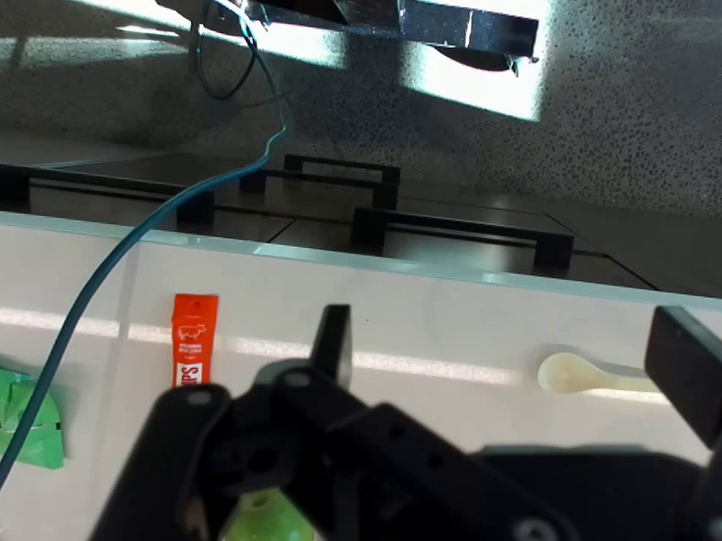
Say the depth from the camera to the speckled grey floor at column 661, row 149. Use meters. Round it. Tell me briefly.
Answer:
Depth: 1.17 m.
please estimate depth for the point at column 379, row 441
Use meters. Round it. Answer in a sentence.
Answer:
It's roughly 0.09 m from the lens.
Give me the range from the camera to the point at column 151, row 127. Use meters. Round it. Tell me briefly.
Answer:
1.27 m or so.
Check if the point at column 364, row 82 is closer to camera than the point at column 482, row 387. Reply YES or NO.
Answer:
NO.
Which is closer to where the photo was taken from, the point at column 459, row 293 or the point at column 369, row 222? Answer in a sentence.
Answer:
The point at column 459, row 293 is closer.
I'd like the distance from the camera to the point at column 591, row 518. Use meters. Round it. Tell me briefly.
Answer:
Approximately 0.08 m.
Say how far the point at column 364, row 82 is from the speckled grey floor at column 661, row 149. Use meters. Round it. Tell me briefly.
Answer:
Looks like 0.66 m.
